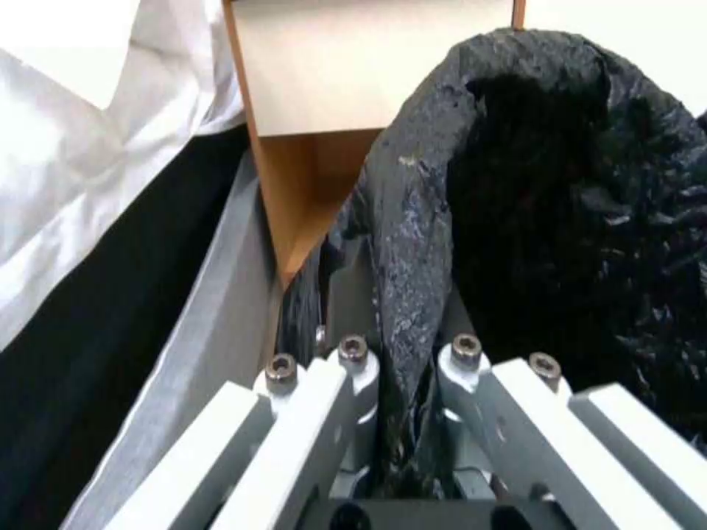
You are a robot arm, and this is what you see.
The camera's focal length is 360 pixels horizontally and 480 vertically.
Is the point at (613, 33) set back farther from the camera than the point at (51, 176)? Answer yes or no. yes
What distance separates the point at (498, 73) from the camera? around 0.150 meters
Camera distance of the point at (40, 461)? around 0.295 meters
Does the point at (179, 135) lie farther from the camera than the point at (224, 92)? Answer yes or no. no
